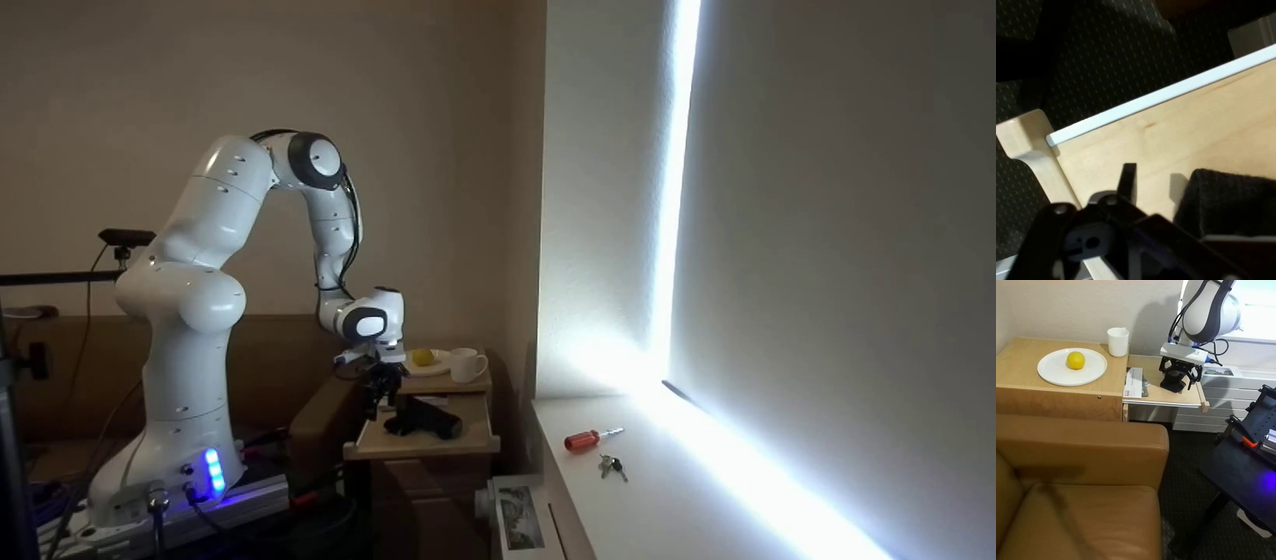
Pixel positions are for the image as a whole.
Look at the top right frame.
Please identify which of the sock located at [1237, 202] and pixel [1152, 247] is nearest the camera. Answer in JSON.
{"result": "pixel [1152, 247]"}
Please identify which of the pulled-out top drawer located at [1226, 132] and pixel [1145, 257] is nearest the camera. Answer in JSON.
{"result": "pixel [1145, 257]"}
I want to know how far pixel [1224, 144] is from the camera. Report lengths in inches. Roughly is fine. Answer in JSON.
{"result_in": 8}
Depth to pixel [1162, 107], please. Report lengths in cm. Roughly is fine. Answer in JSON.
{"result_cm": 20}
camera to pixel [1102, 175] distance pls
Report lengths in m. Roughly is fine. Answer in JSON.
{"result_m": 0.22}
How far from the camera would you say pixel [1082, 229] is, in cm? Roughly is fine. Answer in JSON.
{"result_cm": 11}
